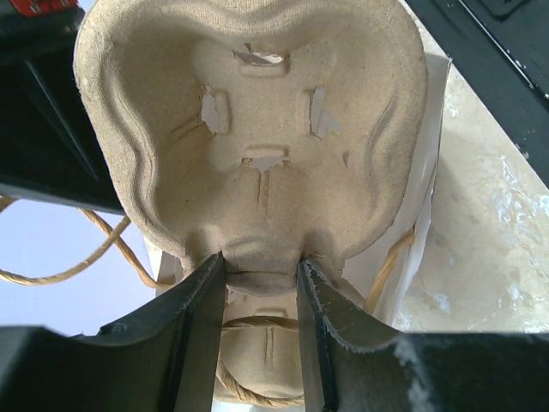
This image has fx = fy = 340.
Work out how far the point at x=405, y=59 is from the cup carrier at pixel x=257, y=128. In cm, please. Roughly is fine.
They're about 7 cm apart.
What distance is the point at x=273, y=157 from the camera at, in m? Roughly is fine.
Close to 0.15 m.
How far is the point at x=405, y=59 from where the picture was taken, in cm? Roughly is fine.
Roughly 9 cm.
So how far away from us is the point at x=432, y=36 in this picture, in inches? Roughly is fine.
15 in from the camera.
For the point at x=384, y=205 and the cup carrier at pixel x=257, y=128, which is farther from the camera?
That would be the cup carrier at pixel x=257, y=128.
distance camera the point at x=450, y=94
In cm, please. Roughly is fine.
The point at x=450, y=94 sits about 36 cm away.
